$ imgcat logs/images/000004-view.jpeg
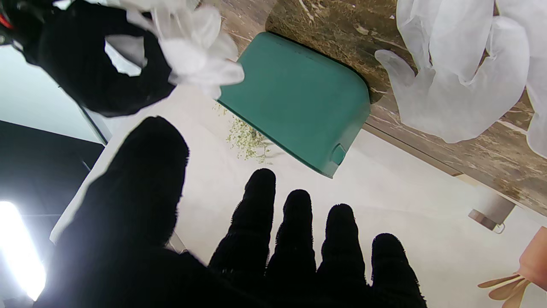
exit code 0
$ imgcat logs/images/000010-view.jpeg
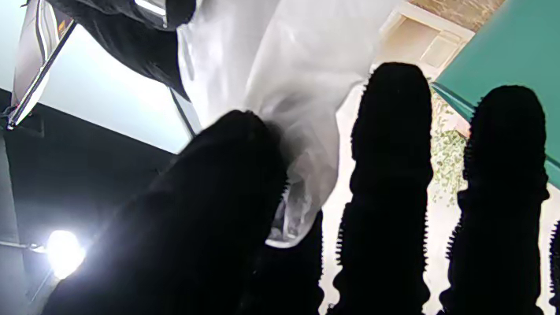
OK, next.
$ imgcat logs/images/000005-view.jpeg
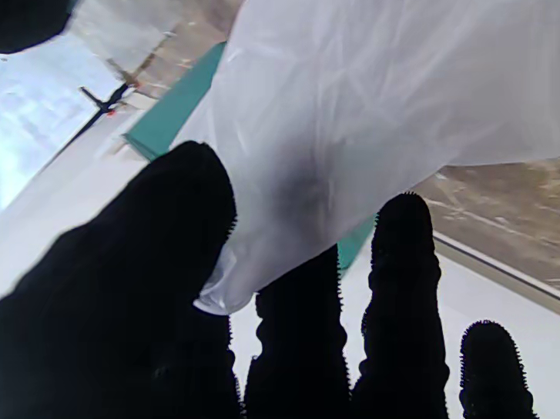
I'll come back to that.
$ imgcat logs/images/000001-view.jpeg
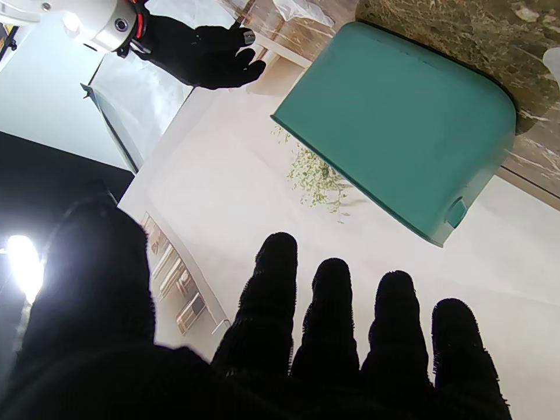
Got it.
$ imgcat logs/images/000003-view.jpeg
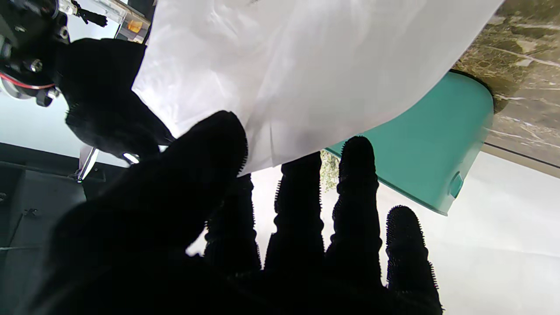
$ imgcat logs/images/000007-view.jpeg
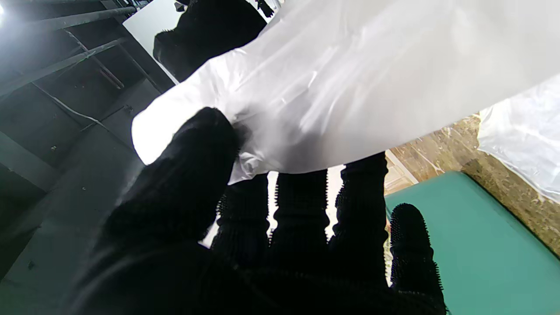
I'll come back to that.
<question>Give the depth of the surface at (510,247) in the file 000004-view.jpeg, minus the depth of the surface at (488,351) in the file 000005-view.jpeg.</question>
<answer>32 centimeters</answer>
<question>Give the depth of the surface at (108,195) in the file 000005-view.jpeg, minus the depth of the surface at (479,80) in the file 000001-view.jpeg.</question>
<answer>70 centimeters</answer>
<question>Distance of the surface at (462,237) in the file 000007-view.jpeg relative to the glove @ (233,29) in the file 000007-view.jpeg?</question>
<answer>about 39 centimeters</answer>
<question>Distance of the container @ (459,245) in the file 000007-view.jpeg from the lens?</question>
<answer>about 33 centimeters</answer>
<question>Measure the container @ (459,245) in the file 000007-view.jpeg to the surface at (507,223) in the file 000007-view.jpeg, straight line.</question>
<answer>about 7 centimeters</answer>
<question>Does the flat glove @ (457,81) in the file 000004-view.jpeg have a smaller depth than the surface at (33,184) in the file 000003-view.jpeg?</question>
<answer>yes</answer>
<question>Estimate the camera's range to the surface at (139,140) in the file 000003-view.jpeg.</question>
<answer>about 18 centimeters</answer>
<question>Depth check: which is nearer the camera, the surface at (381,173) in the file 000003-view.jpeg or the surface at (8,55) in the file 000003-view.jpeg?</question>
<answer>the surface at (8,55) in the file 000003-view.jpeg</answer>
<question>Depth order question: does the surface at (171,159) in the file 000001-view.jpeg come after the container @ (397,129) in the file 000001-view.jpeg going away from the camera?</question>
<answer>yes</answer>
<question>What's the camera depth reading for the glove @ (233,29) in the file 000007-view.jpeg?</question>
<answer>about 19 centimeters</answer>
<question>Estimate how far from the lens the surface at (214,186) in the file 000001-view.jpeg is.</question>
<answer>about 97 centimeters</answer>
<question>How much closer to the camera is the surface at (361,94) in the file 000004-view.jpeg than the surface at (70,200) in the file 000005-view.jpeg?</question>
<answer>69 centimeters</answer>
